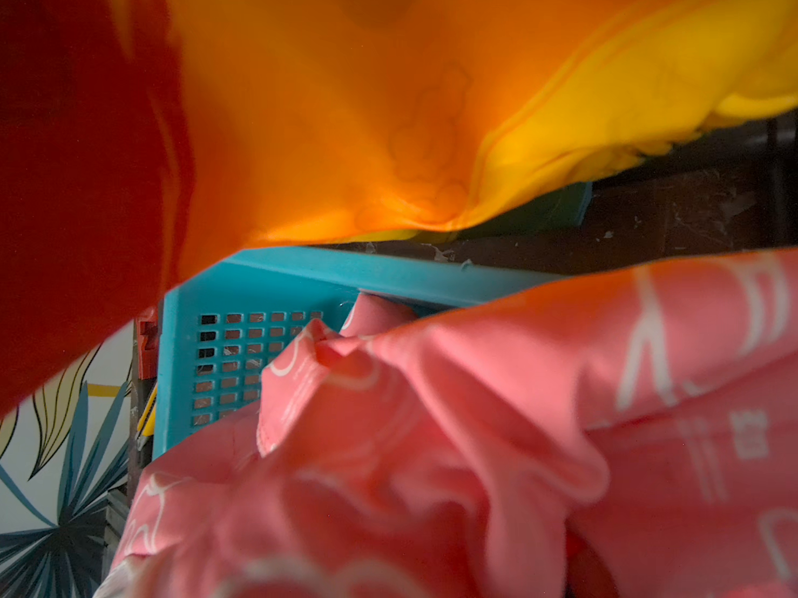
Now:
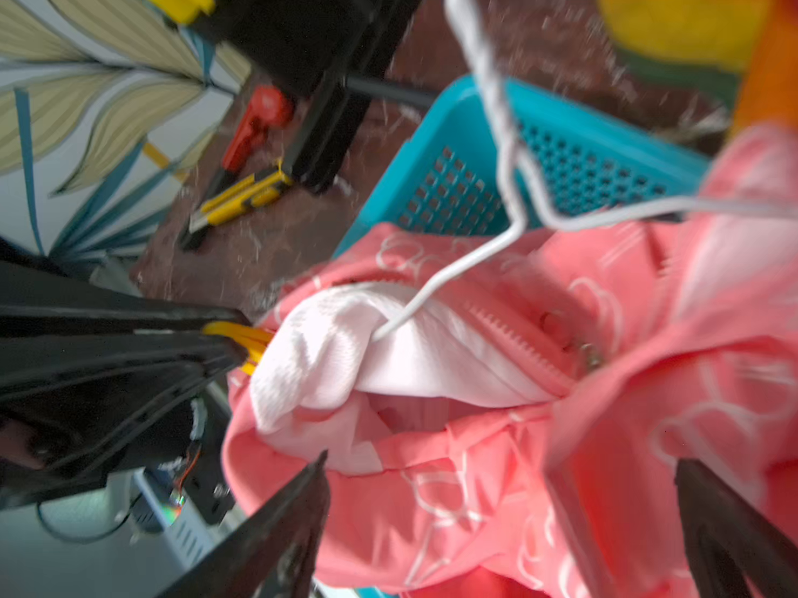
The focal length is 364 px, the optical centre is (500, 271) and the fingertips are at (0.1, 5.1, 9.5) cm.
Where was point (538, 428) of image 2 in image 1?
out of view
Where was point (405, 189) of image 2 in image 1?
[179, 376]
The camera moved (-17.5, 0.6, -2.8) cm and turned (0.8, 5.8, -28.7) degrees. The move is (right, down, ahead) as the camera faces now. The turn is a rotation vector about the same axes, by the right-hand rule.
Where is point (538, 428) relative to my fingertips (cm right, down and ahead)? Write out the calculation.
Match in image 1: out of view, so can't triangulate
Depth ≈ 15.4 cm
Right of the camera ≈ 1.6 cm
Down from the camera ≈ 6.2 cm
From the fingertips = (right, down, depth) - fingertips = (1.6, 6.2, 15.4) - (0.1, 5.1, 9.5) = (1.5, 1.1, 5.9) cm
Would the fingertips close on that exact spot? no
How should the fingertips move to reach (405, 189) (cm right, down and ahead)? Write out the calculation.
Match in image 1: (179, 376)
Lens distortion: small
With the camera's turn undone = (179, 376) rotated by (-0.8, -5.8, 28.7) degrees = (93, 198)
Parallax in x = 93 - 405 = -312 px
Pixels from centre = 93 - 500 = -407 px
Depth = (focal length · move right - pixels from centre · move ahead) / parallax = (364 · (-17.5) - (-407) · (-2.8)) / (-312) = (-6370 - 1139.6) / (-312) = -7509.6 / (-312) = 24.1 cm
Right of the camera ≈ -6.3 cm
Down from the camera ≈ -5.1 cm
From the fingertips = (right, down, depth) - fingertips = (-6.3, -5.1, 24.1) - (0.1, 5.1, 9.5) = (-6.4, -10.2, 14.6) cm
Would the fingertips close on that exact spot? no
